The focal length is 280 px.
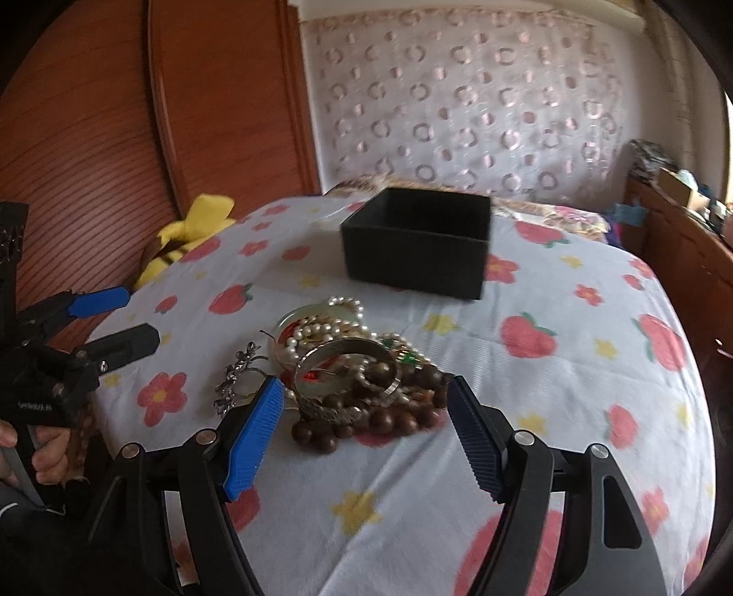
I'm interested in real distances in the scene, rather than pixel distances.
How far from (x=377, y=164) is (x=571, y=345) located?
2.189 m

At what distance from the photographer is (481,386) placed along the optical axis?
0.165 meters

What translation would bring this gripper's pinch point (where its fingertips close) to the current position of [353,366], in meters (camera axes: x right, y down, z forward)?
(-0.008, -0.003, 0.038)

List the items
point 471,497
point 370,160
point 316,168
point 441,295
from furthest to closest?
1. point 316,168
2. point 370,160
3. point 441,295
4. point 471,497

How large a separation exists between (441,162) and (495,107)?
607 millimetres

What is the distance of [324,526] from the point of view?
0.109 metres

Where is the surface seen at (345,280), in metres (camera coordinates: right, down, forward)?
(-0.019, -0.028, 0.273)

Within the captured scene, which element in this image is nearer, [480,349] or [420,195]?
[480,349]

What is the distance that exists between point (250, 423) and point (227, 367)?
12.1 centimetres

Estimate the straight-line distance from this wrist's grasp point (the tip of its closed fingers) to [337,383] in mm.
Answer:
43

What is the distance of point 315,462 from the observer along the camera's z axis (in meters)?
0.138

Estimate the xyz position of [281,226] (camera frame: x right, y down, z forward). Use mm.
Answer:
(-129, -127, 409)

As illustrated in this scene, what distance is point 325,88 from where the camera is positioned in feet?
5.639

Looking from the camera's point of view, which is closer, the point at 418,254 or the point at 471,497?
the point at 471,497

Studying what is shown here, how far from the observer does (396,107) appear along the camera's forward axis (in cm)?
166.9

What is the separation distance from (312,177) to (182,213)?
0.788 meters

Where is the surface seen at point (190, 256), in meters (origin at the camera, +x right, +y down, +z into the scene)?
(-0.272, -0.082, 0.375)

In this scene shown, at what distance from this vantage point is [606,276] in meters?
0.240

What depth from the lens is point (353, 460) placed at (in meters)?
0.138

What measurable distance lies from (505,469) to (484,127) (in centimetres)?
210.8

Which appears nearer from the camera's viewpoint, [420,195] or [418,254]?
[418,254]

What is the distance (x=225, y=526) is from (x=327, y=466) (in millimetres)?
102

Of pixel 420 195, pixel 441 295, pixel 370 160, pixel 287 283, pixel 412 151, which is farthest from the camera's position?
pixel 370 160

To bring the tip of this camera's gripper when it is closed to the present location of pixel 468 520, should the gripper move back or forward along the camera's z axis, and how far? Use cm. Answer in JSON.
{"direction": "back", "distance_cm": 2.6}

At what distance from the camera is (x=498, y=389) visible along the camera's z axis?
16.1cm

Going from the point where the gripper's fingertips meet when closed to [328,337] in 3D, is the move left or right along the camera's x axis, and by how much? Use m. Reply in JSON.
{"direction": "left", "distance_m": 0.027}

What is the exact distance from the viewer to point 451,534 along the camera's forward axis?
99 millimetres
